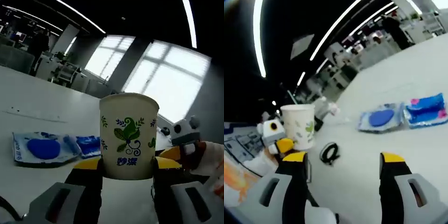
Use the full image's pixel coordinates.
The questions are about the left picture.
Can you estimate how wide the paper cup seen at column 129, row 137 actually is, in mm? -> Something like 54mm.
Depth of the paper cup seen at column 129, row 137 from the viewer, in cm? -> Maybe 9.3cm.
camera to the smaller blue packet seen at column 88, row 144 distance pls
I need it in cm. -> The camera is 37.5cm from the smaller blue packet seen at column 88, row 144.
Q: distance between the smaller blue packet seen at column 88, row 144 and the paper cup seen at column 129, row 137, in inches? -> 13.1in or so.
